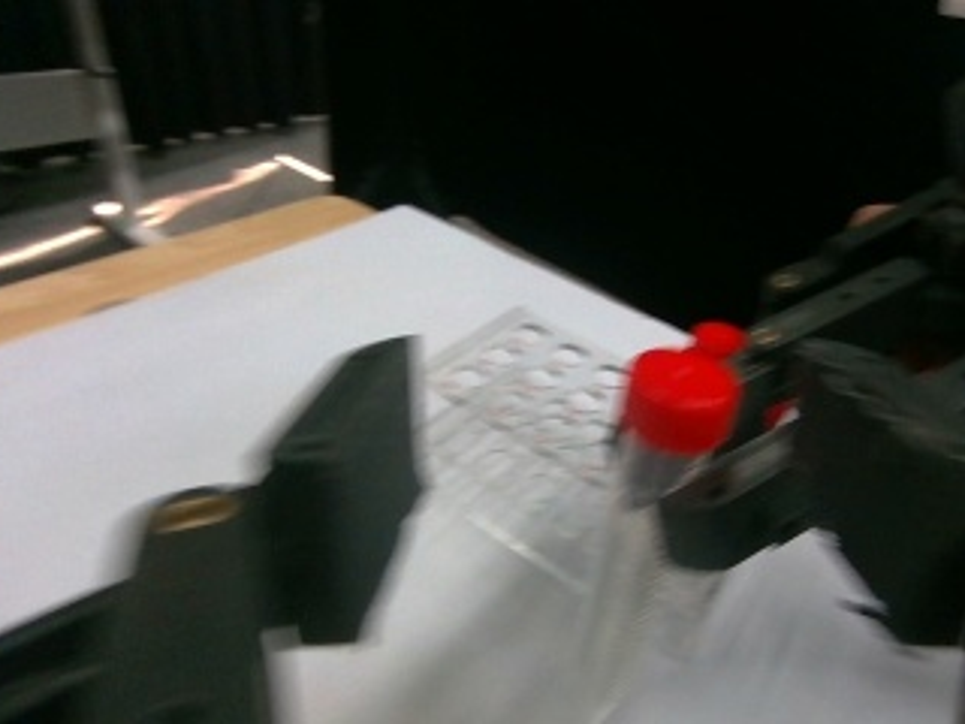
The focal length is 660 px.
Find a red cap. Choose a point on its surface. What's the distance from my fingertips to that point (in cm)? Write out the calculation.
Where the fingertips would meet: at (602, 406), depth ≈ 11.4 cm
Red cap: at (686, 387), depth ≈ 13.0 cm
Forward = object depth - fingertip depth = 13.0 - 11.4 = 1.6 cm
Right of the fingertips ≈ 1.8 cm
Down from the fingertips ≈ -0.3 cm
Total distance = sqrt(forward^2 + right^2 + down^2) = sqrt(1.6^2 + 1.8^2 + (-0.3)^2) = 2.4 cm
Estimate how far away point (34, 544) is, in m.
0.275
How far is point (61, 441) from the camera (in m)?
0.321
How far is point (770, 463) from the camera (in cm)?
12.9
